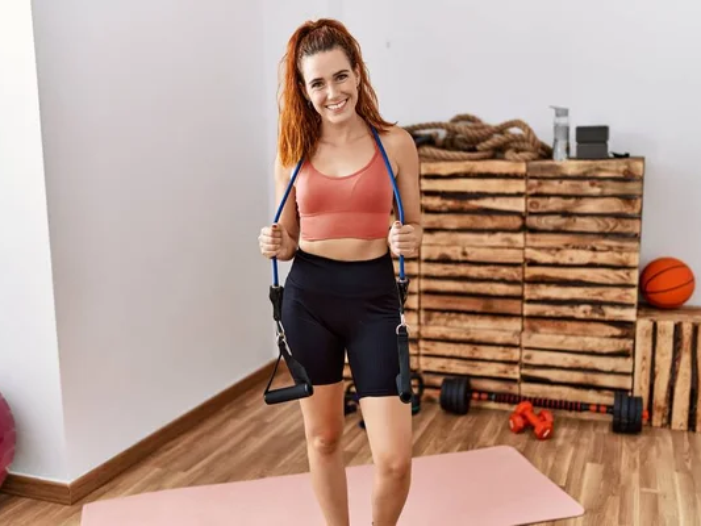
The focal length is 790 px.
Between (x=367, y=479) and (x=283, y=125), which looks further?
(x=367, y=479)

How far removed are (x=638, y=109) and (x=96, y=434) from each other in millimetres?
2704

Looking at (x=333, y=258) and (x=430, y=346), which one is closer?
(x=333, y=258)

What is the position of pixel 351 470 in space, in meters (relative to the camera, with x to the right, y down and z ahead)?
(0.00, 0.78, 2.97)

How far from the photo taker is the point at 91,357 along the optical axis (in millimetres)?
2853

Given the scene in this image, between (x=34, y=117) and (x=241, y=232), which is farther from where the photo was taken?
(x=241, y=232)

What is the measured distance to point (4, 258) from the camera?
271 cm

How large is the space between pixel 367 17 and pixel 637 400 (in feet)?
7.23

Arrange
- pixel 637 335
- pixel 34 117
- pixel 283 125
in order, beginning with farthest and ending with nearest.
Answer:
1. pixel 637 335
2. pixel 34 117
3. pixel 283 125

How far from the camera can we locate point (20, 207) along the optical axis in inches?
104

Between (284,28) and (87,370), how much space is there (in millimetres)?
2060

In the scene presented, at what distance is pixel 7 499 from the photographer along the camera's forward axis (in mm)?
2797

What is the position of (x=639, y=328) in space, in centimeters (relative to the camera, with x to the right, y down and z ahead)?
(123, 28, 337)

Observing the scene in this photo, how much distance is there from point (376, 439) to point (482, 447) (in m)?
1.33

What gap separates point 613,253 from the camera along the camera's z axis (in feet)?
11.0

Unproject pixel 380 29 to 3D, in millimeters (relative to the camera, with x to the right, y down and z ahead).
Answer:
(150, -1163, 3920)

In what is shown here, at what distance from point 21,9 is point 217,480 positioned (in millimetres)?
1780

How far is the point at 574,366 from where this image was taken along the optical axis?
3494 millimetres

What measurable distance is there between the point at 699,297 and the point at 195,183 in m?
2.34

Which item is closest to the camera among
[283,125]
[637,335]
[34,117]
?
[283,125]

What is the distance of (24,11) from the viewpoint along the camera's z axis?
2500mm

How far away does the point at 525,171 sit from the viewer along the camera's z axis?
342 centimetres

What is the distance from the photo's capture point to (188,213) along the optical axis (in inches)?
135
